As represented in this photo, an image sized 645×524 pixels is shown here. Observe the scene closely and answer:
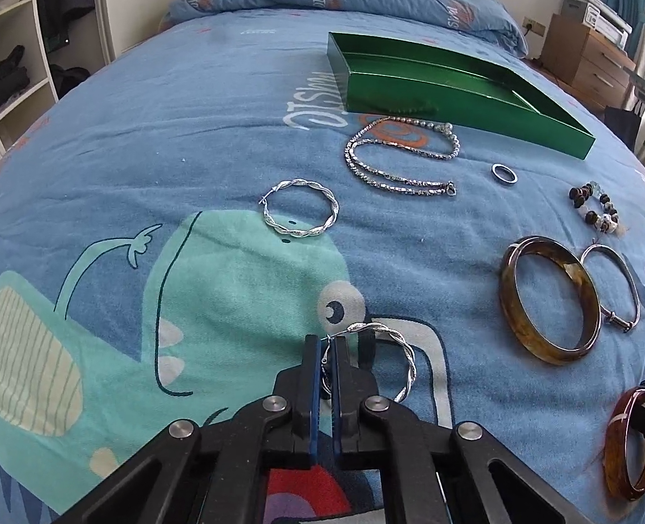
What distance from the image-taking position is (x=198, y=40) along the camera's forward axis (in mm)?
465

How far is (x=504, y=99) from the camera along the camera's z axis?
31.3 cm

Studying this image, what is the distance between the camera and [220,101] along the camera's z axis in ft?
0.77

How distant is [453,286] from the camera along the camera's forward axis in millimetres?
135

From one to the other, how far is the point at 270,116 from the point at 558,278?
0.23 meters

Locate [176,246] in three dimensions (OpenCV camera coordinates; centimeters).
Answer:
(-7.5, -0.8, 14.1)

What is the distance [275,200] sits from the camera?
160mm

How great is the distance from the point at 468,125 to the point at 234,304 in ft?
0.80

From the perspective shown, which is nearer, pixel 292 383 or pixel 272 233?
pixel 292 383

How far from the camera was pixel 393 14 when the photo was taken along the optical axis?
85.8cm

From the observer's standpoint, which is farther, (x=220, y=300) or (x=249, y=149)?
(x=249, y=149)

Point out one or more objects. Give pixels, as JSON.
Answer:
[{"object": "green tray", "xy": [441, 80]}, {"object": "twisted silver hoop earring", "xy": [394, 336]}, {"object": "chain necklace", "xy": [397, 185]}]

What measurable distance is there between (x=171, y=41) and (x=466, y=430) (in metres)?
0.85

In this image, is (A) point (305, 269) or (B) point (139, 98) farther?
(B) point (139, 98)

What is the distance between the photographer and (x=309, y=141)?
19.2 centimetres

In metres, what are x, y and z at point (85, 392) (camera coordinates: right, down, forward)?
(-0.110, 0.059, 0.096)

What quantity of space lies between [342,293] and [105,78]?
1.997 ft

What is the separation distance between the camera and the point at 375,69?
307 millimetres
